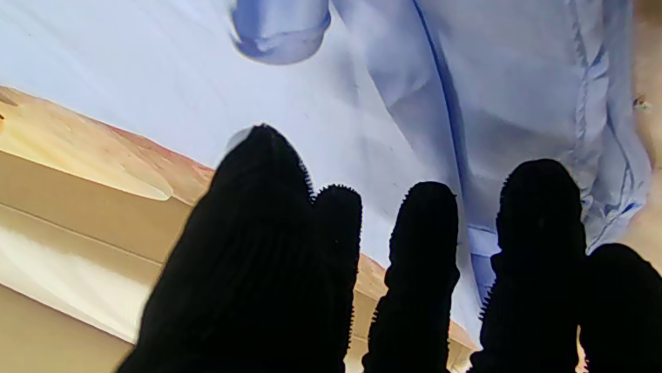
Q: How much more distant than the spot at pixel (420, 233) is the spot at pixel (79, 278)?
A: Roughly 36.9 cm.
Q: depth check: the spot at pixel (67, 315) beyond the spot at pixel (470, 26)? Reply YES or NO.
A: YES.
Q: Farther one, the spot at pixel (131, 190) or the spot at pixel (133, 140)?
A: The spot at pixel (131, 190).
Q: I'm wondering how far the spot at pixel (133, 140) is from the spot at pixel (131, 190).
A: Roughly 16.9 cm.
